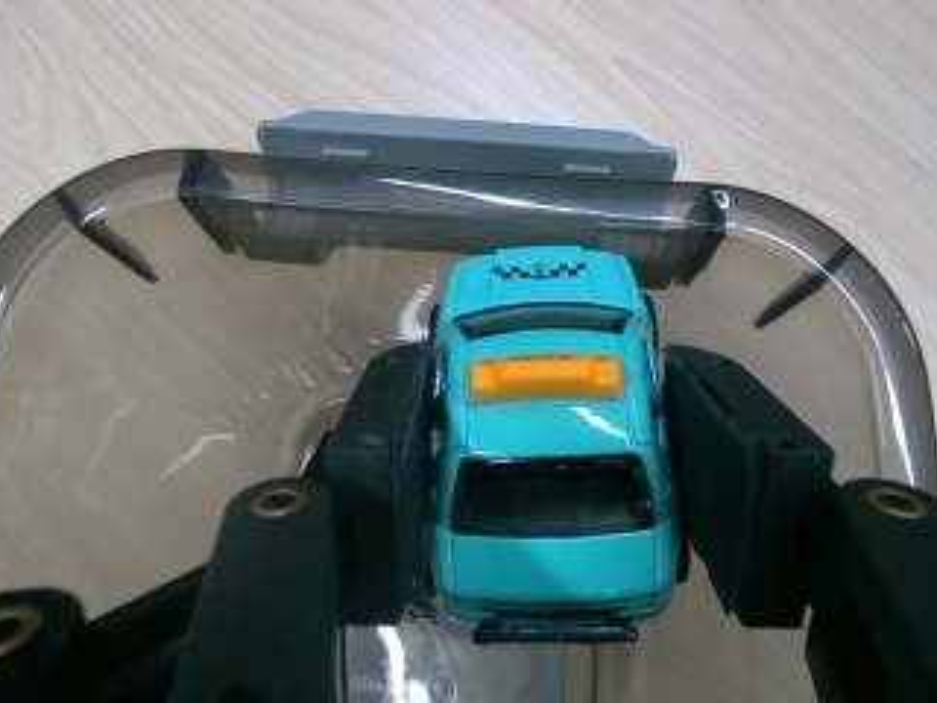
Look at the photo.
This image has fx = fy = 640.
I'm wondering whether the teal toy car near (x=546, y=440) is less wide than 5 centimeters. yes
Along whichever side is longest, how long is the teal toy car near (x=546, y=440), in centimetres? Roughly is fine. Use a full sentence. The overall length of the teal toy car near (x=546, y=440) works out to 6 centimeters.
The grey latch near (x=461, y=144) from the teal toy car near (x=546, y=440), distance, in centimetres? Roughly is fine. Use a full sentence. The straight-line distance between the grey latch near (x=461, y=144) and the teal toy car near (x=546, y=440) is 7 centimeters.
Compare the depth of the grey latch near (x=461, y=144) and the table near (x=95, y=89); which is closer to the camera? Use a full sentence. In the comparison between the grey latch near (x=461, y=144) and the table near (x=95, y=89), the closer to the camera is the grey latch.
